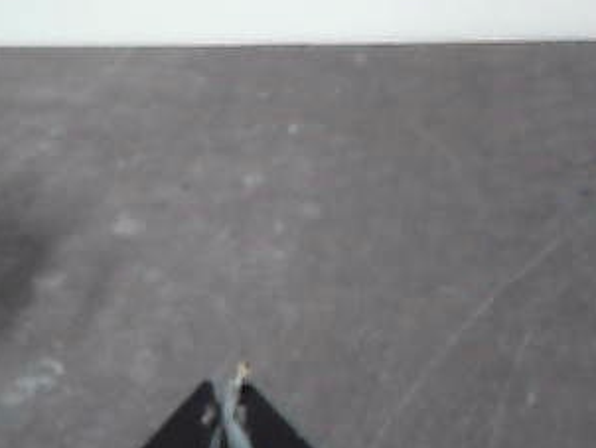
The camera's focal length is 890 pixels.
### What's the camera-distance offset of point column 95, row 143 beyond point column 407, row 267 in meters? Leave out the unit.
0.149

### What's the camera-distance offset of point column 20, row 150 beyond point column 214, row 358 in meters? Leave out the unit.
0.206

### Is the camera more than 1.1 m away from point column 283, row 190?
No.

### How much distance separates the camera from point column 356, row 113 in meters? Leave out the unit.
0.622

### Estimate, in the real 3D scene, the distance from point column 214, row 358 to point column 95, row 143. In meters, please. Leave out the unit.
0.260

